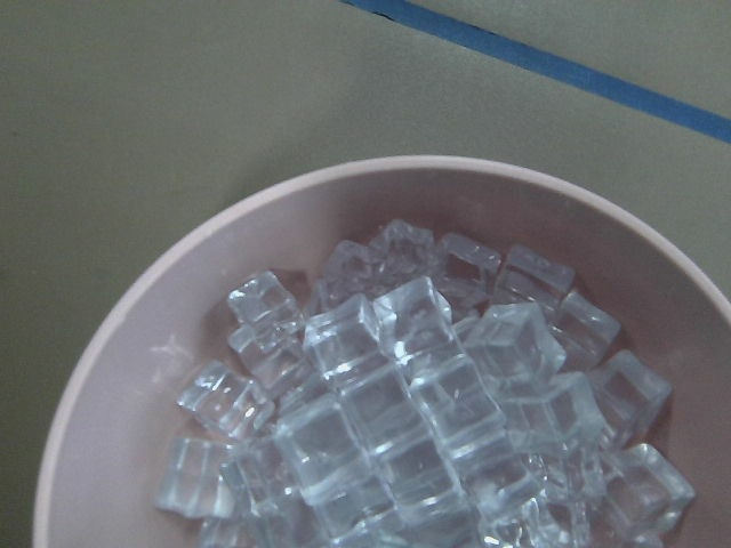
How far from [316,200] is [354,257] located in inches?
1.78

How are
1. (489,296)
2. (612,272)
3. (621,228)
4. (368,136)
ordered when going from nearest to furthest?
(621,228), (612,272), (489,296), (368,136)

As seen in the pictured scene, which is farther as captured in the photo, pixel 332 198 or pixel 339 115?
pixel 339 115

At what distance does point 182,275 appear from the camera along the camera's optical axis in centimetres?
14.5

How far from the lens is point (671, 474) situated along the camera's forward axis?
0.178 meters

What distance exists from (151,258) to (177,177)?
3.8cm

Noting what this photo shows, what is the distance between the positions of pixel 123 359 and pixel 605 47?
0.756 feet

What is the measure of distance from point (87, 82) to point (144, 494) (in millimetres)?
177

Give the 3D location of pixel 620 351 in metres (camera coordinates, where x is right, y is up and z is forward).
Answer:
(0.087, -0.027, 0.182)

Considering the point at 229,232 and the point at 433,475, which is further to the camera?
the point at 433,475

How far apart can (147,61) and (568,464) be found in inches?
9.29

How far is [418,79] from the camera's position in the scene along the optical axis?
234mm

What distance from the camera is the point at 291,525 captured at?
7.09 inches

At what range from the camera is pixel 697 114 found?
23.3 centimetres

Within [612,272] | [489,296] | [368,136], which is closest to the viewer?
[612,272]

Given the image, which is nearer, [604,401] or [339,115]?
[604,401]

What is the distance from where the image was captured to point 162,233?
0.768 ft

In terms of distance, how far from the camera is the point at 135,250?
23.4 cm

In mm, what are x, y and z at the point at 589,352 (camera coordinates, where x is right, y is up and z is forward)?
(76, -27, 180)

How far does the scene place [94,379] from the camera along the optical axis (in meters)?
0.140

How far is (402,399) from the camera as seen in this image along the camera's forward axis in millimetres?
176

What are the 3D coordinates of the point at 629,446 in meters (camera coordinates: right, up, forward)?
(0.090, -0.060, 0.181)

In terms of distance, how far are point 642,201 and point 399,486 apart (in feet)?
0.531
